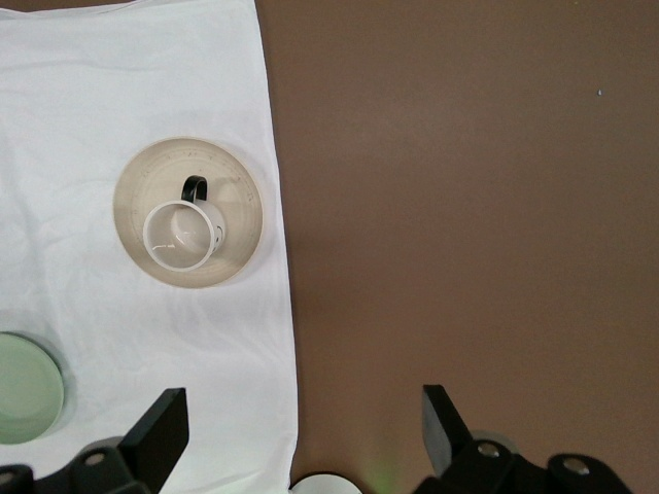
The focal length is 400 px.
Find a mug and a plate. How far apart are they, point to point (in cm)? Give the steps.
Mug: pixel (183, 237), depth: about 59.8 cm
Plate: pixel (238, 196), depth: about 59.9 cm
Difference in the image plane: about 10.3 cm
Depth difference = 59.9 - 59.8 = 0.1 cm
Distance = sqrt(difference in the image plane^2 + depth difference^2) = sqrt(10.3^2 + 0.1^2) = 10.3 cm
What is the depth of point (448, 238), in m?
0.613
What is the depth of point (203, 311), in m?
0.636
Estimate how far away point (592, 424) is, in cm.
66.7
